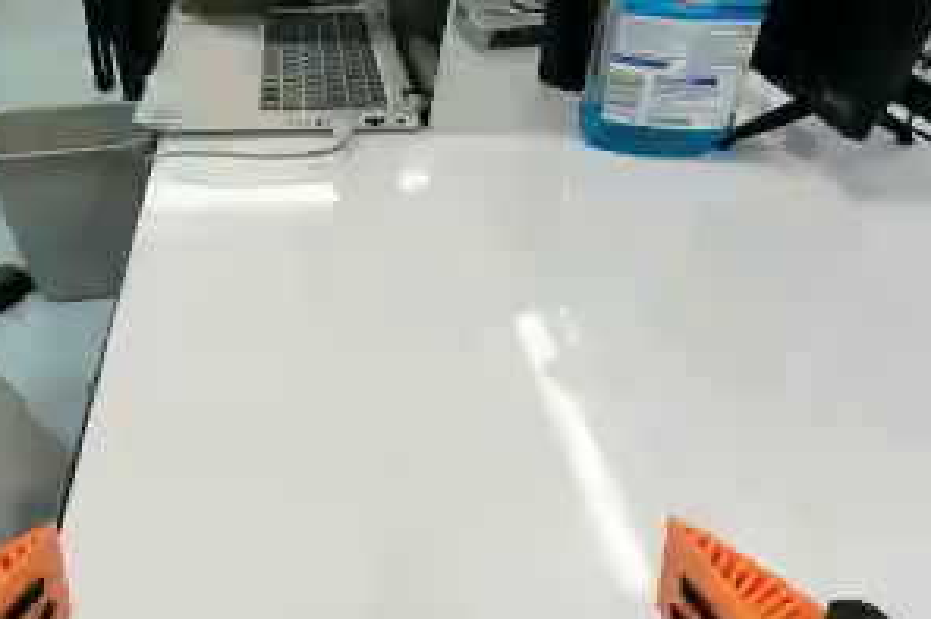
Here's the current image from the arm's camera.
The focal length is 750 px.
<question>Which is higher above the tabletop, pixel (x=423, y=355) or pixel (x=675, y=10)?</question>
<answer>pixel (x=675, y=10)</answer>
